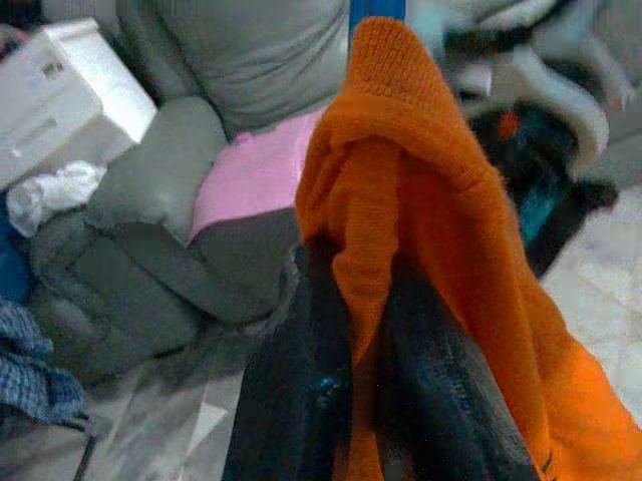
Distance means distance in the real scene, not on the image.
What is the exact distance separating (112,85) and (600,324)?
1235 mm

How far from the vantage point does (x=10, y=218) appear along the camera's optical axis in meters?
0.94

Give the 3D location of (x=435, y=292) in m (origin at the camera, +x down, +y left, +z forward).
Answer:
(0.009, -0.019, 0.070)

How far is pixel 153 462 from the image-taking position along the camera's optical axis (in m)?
1.00

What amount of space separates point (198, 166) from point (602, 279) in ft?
3.18

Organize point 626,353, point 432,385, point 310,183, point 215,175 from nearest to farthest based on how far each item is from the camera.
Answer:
point 432,385
point 310,183
point 626,353
point 215,175

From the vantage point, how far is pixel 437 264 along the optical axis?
0.08 meters

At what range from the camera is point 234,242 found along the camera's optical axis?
90.1 cm

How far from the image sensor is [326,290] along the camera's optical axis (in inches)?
2.59

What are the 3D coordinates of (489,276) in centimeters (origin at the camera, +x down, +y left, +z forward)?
(0.7, -3.2, 7.9)

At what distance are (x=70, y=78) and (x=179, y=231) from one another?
403mm

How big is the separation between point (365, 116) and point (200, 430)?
111.4 centimetres

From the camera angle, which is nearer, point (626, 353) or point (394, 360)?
point (394, 360)

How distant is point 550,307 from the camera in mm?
110

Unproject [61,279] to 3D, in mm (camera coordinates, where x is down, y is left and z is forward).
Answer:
(98, 637, 982)

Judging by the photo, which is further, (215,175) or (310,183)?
(215,175)

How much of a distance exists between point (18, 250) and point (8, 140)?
0.26 m

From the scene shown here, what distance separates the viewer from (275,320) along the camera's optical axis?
0.06 m

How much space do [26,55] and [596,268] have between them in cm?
131.1

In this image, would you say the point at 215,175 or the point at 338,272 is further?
the point at 215,175

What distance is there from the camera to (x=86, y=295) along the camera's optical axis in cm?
102.5

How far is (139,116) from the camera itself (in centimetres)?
108.8

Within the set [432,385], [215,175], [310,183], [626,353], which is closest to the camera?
[432,385]
